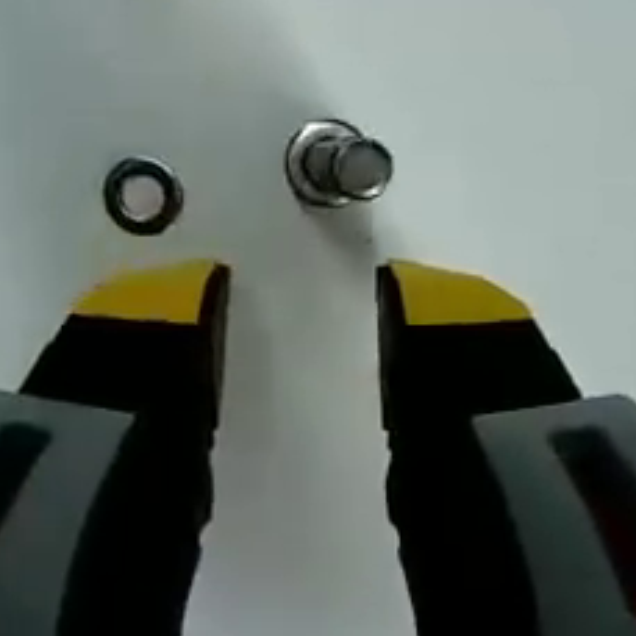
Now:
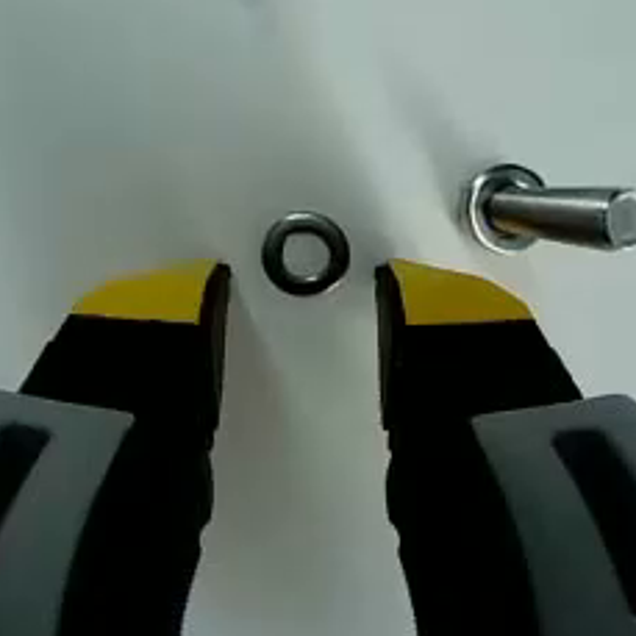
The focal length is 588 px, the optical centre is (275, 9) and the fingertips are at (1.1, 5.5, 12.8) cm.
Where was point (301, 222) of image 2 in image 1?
[141, 168]
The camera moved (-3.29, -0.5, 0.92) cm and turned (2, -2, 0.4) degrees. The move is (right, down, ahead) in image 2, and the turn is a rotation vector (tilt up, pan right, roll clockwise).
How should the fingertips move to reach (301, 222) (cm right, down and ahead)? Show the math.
Same point in image 1: (141, 168)
Lens distortion: small
Without the rotation = (141, 168) rotated by (-2, 2, -0.4) degrees = (162, 190)
Parallax in x = 162 - 301 = -139 px
Pixels from centre = 162 - 275 = -113 px
Depth = (focal length * move right - pixels from centre * move ahead) / parallax = (588 * (-3.29) - (-113) * 0.92) / (-139) = (-1934.52 - (-103.96)) / (-139) = -1830.56 / (-139) = 13.2 cm
Right of the camera ≈ 0.6 cm
Down from the camera ≈ 5.0 cm
Offset = (right, down, depth) - fingertips = (0.6, 5.0, 13.2) - (1.1, 5.5, 12.8) = (-0.5, -0.5, 0.4) cm
Is that point where the fingertips would close? yes
